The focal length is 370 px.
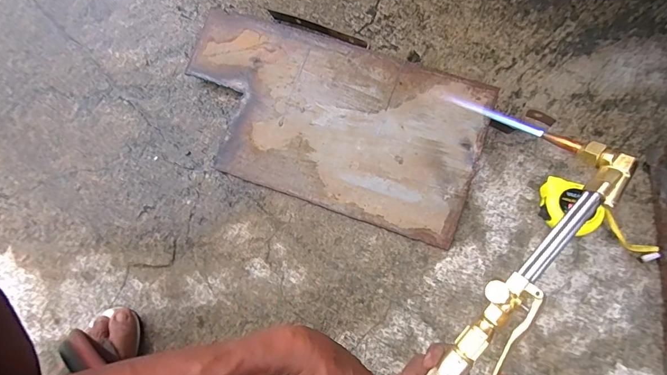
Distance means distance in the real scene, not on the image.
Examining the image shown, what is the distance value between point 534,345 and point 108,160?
2.306ft

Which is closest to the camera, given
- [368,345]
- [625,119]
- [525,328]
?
[525,328]

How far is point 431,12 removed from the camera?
64.0 centimetres

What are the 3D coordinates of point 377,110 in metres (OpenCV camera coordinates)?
(0.068, -0.119, 0.566)

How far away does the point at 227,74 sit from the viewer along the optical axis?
0.60 m

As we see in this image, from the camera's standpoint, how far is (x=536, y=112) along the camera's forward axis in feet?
1.81

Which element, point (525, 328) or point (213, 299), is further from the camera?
point (213, 299)

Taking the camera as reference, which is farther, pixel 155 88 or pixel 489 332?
pixel 155 88

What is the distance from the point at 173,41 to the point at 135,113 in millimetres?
148

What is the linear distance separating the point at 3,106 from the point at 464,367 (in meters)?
0.82

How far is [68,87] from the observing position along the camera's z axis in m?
0.65

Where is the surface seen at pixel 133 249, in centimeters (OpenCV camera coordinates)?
(-30.8, 9.6, 57.1)

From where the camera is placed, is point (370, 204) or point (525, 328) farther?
point (370, 204)

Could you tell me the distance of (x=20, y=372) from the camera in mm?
301

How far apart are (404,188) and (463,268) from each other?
0.14 metres

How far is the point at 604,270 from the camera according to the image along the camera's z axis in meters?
0.52

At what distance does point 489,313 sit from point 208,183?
442 mm

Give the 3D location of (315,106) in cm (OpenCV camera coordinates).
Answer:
(-2.9, -12.9, 57.9)

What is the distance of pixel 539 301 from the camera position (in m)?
0.35

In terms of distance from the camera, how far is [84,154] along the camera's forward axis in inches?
24.15

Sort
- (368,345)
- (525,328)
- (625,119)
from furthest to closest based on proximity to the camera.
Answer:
(625,119) > (368,345) > (525,328)

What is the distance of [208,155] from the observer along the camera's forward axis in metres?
0.60

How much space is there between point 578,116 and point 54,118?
2.864 ft
